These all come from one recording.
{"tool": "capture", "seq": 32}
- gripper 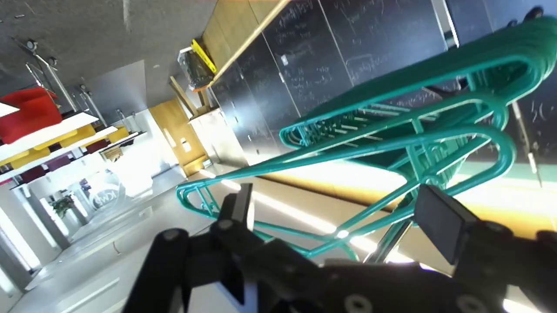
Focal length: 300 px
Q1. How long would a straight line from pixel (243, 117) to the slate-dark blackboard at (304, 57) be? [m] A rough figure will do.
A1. 2.3

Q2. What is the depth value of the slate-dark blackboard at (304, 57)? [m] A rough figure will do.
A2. 2.7

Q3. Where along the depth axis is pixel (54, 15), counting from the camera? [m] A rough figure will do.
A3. 2.4

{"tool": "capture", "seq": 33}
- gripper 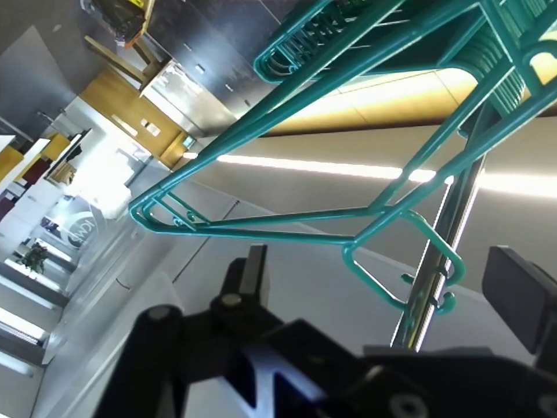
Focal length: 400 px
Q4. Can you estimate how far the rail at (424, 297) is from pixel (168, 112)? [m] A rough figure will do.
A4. 8.0

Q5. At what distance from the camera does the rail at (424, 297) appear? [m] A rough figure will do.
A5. 0.3

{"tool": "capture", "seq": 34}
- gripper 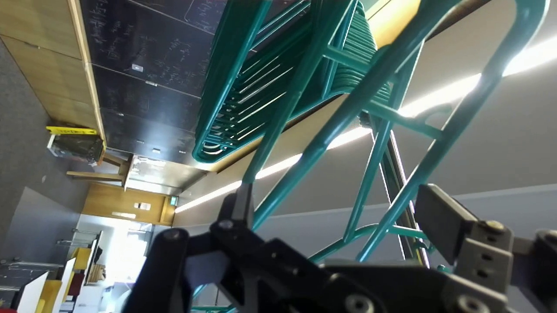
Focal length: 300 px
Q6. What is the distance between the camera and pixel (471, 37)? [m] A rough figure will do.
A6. 1.7

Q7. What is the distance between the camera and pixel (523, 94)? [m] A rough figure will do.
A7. 1.4

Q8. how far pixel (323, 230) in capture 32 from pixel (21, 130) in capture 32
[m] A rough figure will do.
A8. 2.8

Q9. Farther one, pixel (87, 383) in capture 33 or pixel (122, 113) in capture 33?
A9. pixel (122, 113) in capture 33

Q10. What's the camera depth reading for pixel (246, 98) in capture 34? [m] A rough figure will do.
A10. 0.5

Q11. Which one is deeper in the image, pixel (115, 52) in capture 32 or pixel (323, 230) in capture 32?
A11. pixel (115, 52) in capture 32

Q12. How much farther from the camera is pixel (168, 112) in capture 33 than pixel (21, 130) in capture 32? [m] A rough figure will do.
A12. 5.4

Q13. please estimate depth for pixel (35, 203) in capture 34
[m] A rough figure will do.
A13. 4.4

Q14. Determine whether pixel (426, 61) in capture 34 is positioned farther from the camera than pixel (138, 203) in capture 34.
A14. no

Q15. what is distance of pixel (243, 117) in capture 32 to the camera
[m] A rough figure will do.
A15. 4.9

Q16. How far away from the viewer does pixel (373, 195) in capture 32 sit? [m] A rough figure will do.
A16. 3.0

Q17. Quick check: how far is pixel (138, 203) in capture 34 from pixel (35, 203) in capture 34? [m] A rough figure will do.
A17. 2.9

